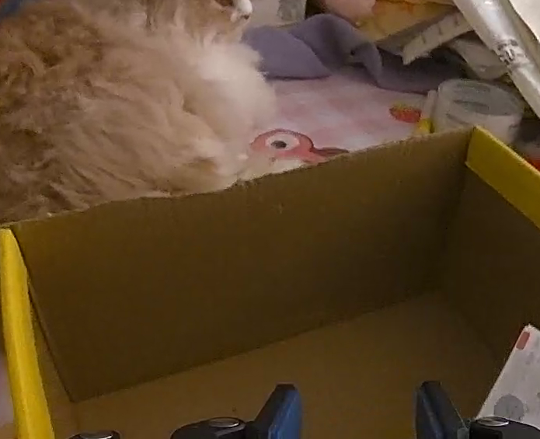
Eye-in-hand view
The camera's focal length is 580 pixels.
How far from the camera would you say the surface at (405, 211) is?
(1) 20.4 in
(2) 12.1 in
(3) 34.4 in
(2) 12.1 in
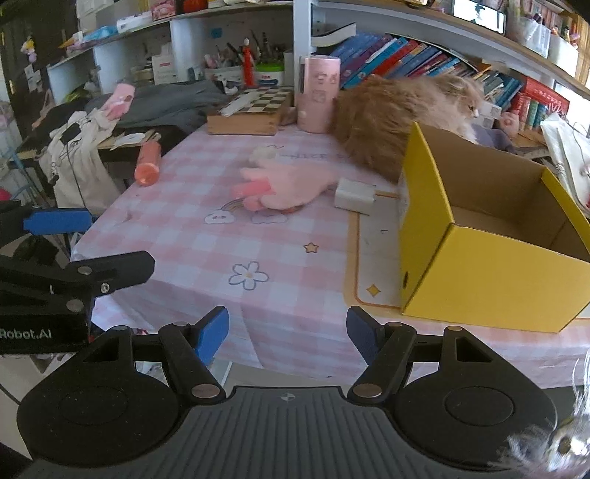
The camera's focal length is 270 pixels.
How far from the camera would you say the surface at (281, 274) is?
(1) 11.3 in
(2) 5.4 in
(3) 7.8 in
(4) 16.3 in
(1) 11.3 in
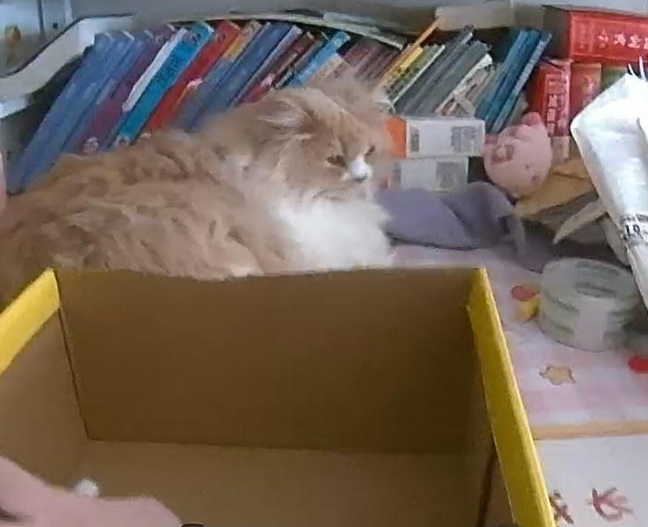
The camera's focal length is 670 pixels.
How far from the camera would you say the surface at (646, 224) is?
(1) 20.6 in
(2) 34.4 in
(1) 20.6 in
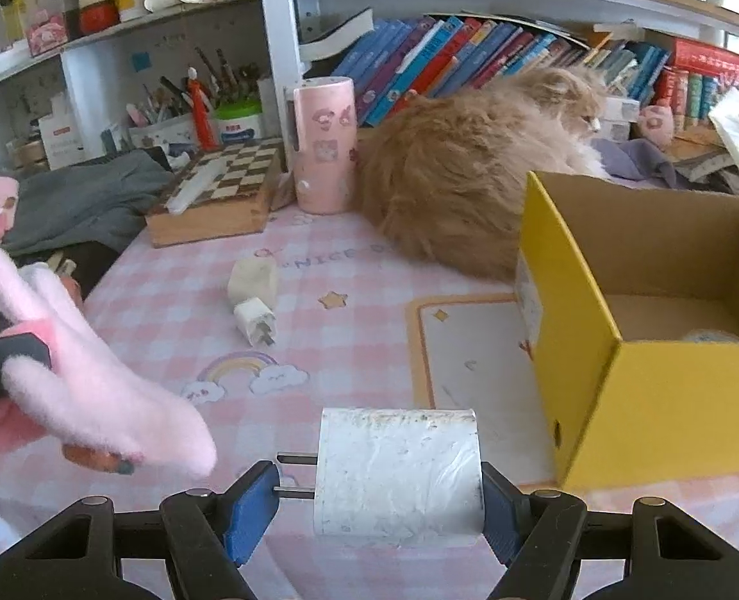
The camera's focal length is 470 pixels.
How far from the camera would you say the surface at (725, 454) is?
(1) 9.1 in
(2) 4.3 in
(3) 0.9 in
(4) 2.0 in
(1) 9.1 in
